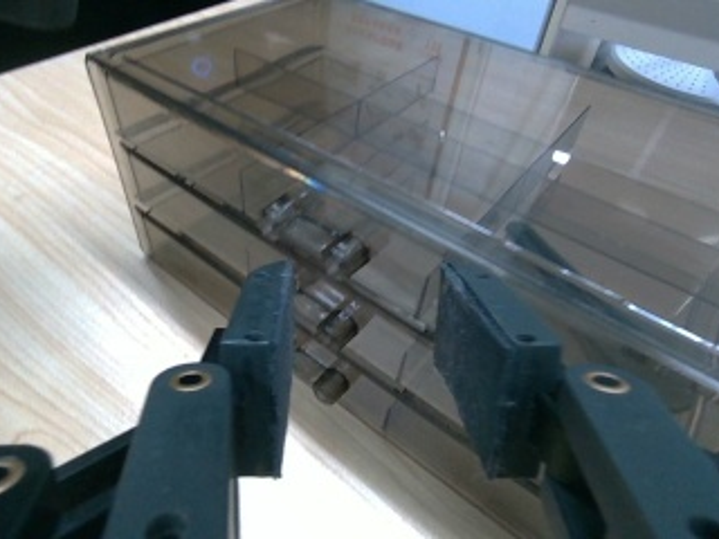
Find the real distance, not the image one, between the spot at column 679, row 380 and the stacked knobs located at column 333, row 315. [cm] About 9.8 cm, straight-line.
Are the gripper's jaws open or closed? Open
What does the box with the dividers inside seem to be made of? It seems to be made of clear, smoky-tinted plastic.
How far from the camera would you say the spot at column 619, row 192 is? [cm] Roughly 21.5 cm.
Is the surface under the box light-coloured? Yes, it is a pale surface with a wood-grain look.
